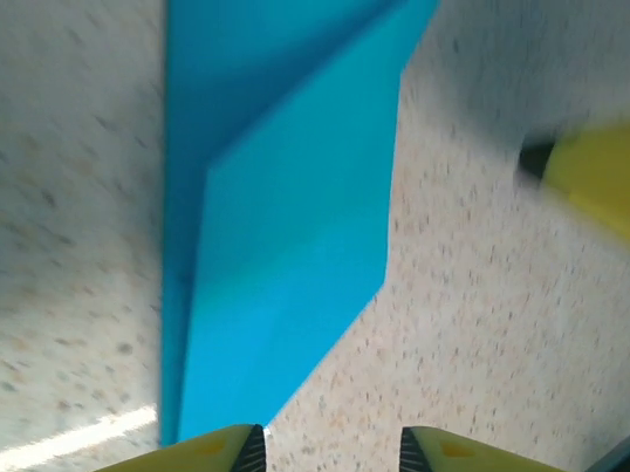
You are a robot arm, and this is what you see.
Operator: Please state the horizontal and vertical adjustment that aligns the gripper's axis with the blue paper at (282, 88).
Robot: left 0.7 inches, up 2.4 inches
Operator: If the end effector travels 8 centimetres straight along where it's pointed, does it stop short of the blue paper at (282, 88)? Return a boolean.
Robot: true
